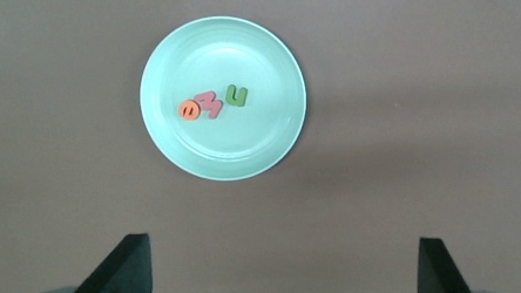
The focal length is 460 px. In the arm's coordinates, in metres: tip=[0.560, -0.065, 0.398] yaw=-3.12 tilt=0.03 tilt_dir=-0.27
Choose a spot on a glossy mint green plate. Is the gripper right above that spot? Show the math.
Glossy mint green plate: at (223, 84)
Going straight down, the gripper lands at: (317, 95)
Gap right in the image ≈ -0.115 m
Gap up in the image ≈ 0.015 m
Image right, in the arm's axes = (cos(yaw), sin(yaw)) = (cos(-3.12), sin(-3.12)) = (-1.000, -0.022)
Image up, in the arm's axes = (-sin(yaw), cos(yaw)) = (0.022, -1.000)
Move = gap right × image right + gap up × image up = -0.115 × (-1.000, -0.022) + 0.015 × (0.022, -1.000) = (0.115, -0.012) m
Goal = tip + move = (0.560, -0.065) + (0.115, -0.012) = (0.675, -0.077) m
Distance to move = √(0.115² + (-0.012)²) = 0.116 m
Lined up (within 0.02 m)? 0.116 ≥ 0.02, so no
